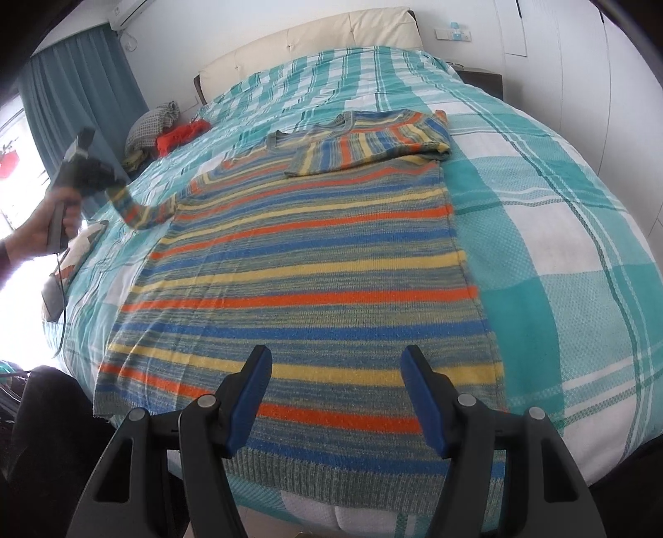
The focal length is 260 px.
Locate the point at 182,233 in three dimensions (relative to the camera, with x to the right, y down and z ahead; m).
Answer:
(-0.207, -0.070, 0.299)

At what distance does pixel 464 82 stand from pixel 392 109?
517mm

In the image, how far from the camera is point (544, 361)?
0.344 ft

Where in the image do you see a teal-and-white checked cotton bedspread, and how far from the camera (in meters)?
(538, 231), 0.155 meters

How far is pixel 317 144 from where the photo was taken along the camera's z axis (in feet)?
1.177

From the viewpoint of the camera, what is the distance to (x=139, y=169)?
1617 mm

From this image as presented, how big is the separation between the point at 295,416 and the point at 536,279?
0.178m

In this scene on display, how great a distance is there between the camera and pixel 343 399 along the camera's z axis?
128 mm

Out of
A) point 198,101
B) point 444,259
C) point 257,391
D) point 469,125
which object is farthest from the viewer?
point 198,101

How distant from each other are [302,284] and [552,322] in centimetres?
17.3

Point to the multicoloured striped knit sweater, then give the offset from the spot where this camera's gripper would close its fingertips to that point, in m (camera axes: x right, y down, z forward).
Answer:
(315, 265), offset (-0.016, -0.051, 0.060)

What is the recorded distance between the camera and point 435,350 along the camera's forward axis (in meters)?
0.128

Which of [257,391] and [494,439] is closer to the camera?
[494,439]

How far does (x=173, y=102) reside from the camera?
1.584 m

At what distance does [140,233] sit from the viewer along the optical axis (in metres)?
0.391

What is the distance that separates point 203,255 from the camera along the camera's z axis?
0.797 feet

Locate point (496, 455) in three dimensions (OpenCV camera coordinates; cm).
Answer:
(7.3, 7.7, 7.8)

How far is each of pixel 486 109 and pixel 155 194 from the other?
75.1cm

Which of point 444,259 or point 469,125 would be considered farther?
point 469,125
